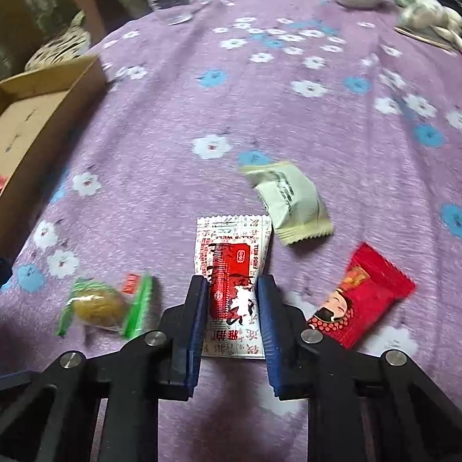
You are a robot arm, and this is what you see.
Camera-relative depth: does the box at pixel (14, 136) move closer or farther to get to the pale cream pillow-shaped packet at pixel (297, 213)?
closer
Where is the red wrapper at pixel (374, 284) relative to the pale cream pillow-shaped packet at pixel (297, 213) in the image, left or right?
right
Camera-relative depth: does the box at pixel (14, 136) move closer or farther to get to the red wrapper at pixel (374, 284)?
closer
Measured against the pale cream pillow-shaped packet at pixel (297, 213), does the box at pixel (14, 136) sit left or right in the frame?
left
